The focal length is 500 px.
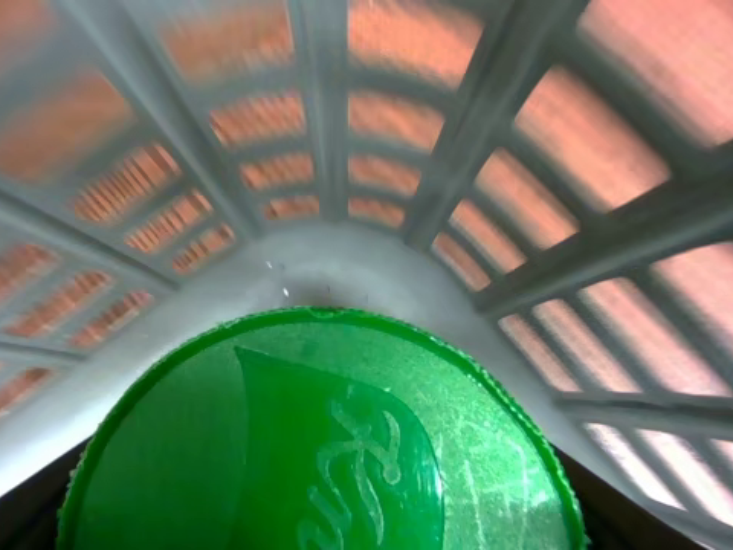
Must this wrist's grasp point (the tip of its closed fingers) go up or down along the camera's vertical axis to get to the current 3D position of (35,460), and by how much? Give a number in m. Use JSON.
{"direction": "down", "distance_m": 0.027}

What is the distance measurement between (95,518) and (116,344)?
3.85 inches

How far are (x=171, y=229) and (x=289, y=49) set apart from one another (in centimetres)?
5.6

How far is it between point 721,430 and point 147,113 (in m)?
0.115

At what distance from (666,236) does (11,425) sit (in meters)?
0.173

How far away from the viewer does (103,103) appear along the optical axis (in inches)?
2.96

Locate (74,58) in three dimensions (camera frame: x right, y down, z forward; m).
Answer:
(-0.041, -0.030, 0.065)

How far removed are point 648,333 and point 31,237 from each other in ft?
0.380

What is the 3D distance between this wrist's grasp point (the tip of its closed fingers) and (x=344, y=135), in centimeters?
6.7

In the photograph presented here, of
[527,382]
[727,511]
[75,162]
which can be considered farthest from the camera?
[527,382]

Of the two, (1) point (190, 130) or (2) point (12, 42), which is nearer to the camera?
(2) point (12, 42)

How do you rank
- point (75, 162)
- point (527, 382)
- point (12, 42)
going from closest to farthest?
1. point (12, 42)
2. point (75, 162)
3. point (527, 382)

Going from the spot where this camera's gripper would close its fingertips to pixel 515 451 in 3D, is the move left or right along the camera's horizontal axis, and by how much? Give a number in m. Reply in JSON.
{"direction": "right", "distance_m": 0.029}

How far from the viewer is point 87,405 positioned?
0.150 meters

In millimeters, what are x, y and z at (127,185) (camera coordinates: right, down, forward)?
(-48, -18, 96)

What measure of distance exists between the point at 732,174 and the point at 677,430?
0.213ft

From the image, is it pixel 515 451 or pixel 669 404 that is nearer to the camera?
pixel 515 451

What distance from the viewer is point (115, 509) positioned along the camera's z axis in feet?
0.192

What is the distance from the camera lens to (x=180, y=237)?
0.124 metres

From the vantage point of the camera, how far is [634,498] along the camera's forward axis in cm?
14.4

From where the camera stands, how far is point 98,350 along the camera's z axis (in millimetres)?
142

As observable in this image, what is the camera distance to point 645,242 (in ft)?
0.253

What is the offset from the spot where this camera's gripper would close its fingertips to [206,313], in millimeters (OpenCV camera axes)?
(-41, -22, 59)

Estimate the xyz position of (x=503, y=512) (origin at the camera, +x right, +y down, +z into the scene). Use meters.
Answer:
(0.017, 0.030, 0.063)

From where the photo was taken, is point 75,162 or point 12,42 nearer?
point 12,42

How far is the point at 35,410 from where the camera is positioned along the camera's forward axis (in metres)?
0.143

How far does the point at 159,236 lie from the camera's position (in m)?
0.117
